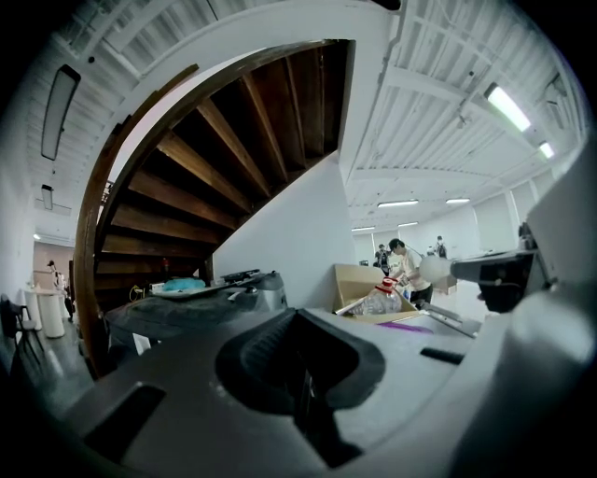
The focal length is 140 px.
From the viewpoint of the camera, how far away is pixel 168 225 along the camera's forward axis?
2.962 ft

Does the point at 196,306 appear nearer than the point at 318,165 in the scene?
Yes

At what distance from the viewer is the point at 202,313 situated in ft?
1.076

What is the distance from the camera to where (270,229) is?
1578mm

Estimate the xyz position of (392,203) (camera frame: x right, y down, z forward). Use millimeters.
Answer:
(2361, -892, 2998)

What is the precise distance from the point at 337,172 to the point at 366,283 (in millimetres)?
1331

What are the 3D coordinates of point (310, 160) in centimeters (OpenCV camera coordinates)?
(17.4, -95.2, 155.2)

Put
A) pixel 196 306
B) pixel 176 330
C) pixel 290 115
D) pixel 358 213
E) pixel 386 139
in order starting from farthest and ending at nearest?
pixel 358 213, pixel 386 139, pixel 290 115, pixel 196 306, pixel 176 330

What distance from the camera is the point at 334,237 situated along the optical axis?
1.541m

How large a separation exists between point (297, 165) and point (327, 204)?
569 millimetres

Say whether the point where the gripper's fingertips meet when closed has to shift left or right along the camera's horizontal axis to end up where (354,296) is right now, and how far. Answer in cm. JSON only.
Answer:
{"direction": "right", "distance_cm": 54.7}

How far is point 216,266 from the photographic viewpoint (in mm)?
1623

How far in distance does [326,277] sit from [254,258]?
2.773 ft

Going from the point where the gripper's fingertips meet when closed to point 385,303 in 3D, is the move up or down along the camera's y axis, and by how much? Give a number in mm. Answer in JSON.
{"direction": "down", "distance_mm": 360}

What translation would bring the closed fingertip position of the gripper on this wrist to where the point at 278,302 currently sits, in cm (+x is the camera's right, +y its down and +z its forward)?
(-14.2, 44.1, 92.8)

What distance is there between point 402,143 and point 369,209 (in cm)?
236.5

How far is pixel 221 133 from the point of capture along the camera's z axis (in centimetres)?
64.4

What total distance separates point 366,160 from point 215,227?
2.360 m

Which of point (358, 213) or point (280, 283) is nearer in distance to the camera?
point (280, 283)

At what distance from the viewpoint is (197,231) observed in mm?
1230

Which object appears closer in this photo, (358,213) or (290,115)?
(290,115)

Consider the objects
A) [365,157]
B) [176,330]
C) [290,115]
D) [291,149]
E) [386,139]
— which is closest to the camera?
[176,330]

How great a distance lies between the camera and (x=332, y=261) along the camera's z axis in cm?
151.3

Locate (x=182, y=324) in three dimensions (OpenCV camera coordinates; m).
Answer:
(-0.300, 0.225, 0.279)

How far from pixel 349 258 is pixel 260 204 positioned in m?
1.175

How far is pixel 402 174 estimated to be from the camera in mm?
2101

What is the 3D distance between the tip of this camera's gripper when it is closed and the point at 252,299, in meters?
0.412
